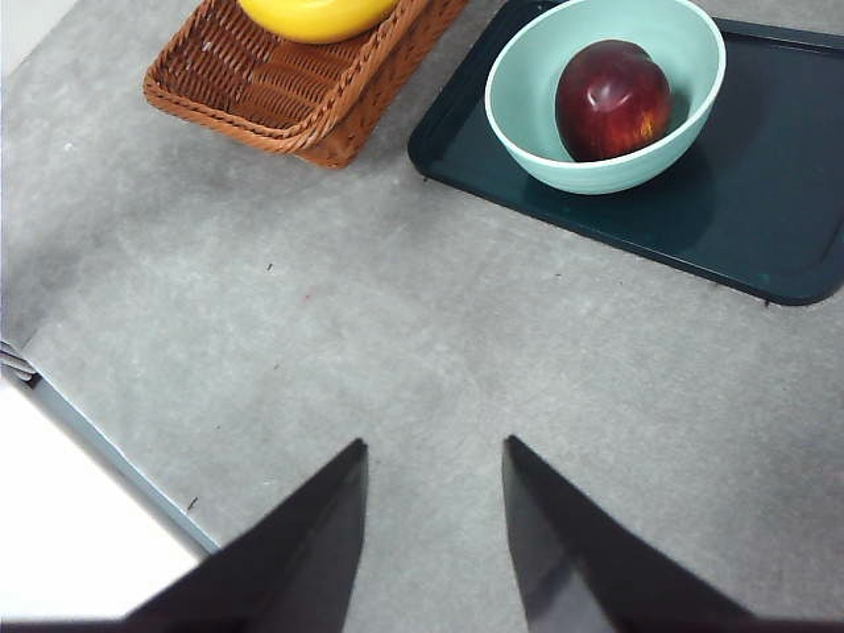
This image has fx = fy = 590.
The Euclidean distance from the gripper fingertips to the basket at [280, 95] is 0.423 m.
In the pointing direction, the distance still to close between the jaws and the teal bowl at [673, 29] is 0.249 m.
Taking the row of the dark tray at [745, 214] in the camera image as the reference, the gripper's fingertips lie below it.
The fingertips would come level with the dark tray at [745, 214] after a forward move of 0.204 m.
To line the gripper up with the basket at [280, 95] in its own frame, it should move 0.121 m to the left and 0.063 m up.
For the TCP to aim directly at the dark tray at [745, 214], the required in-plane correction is 0.162 m to the right and 0.009 m up.
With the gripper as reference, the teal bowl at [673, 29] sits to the right.
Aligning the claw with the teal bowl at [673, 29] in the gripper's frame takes 0.128 m to the right and 0.099 m up.
